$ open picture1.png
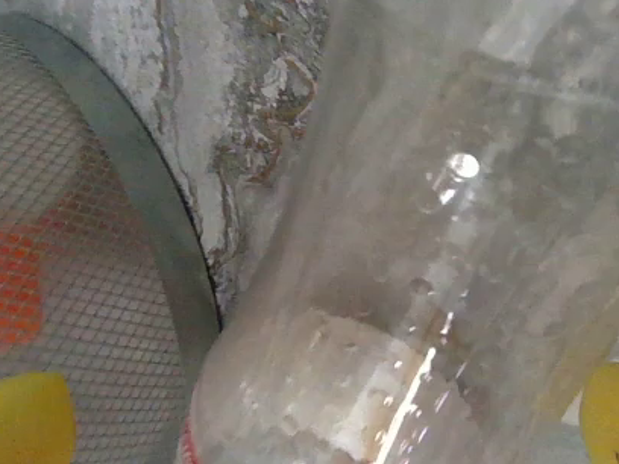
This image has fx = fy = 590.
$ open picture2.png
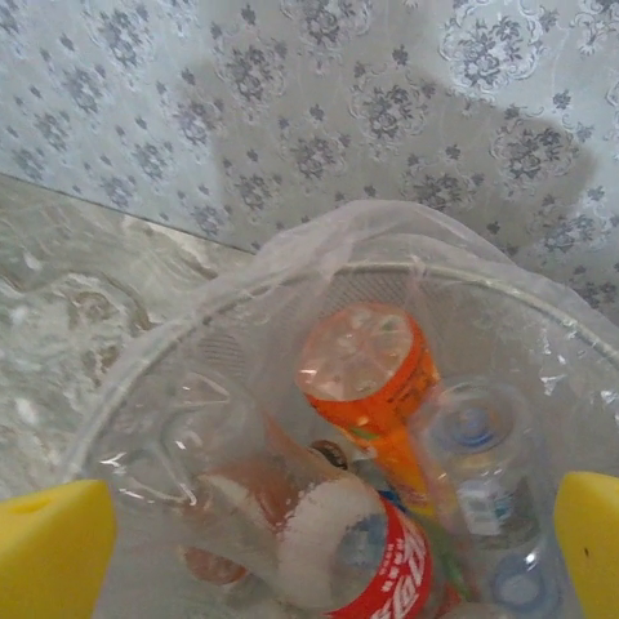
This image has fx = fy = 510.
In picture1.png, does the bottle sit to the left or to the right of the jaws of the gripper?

right

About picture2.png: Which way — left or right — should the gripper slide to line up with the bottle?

right

